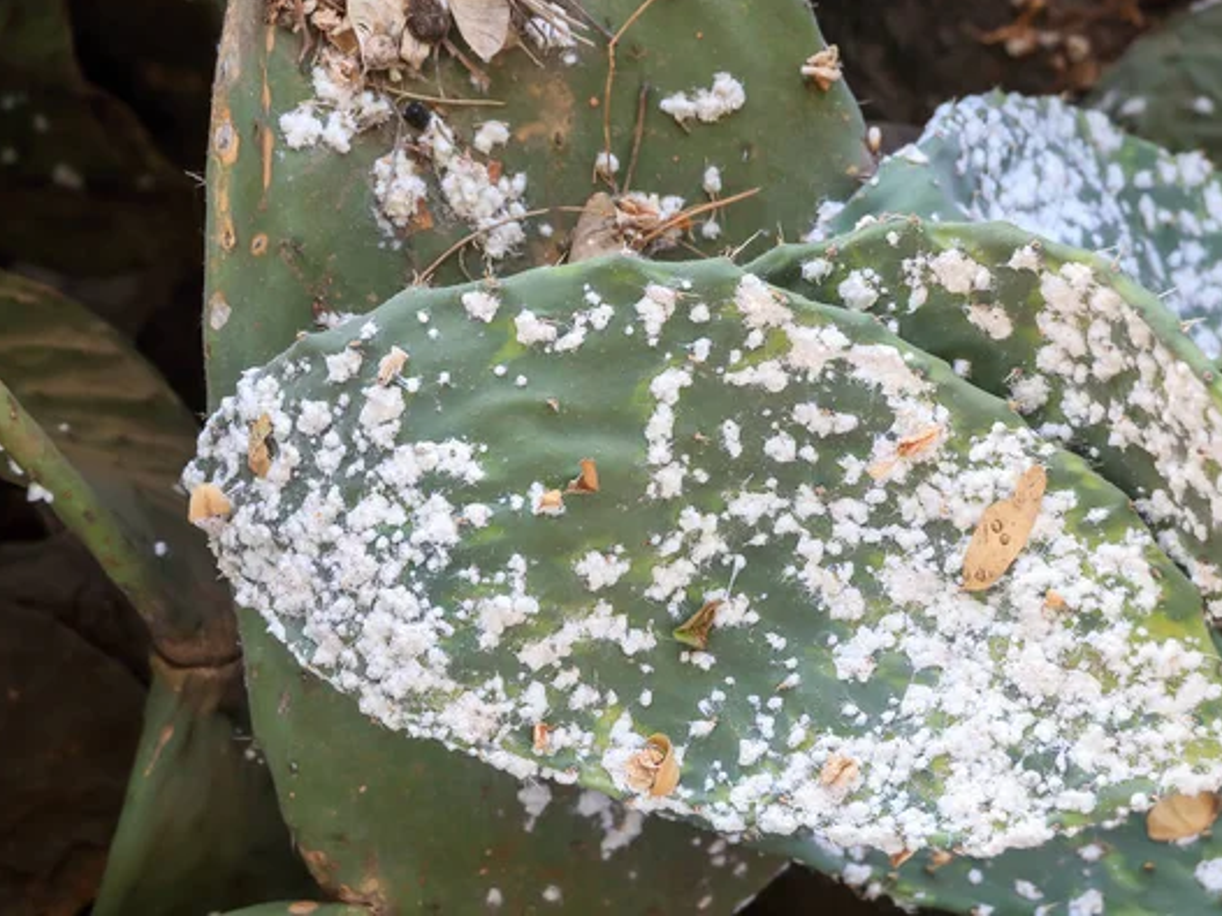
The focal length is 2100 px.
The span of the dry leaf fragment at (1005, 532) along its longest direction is 4.1 cm.
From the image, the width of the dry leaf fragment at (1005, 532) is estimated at 1.6 cm.
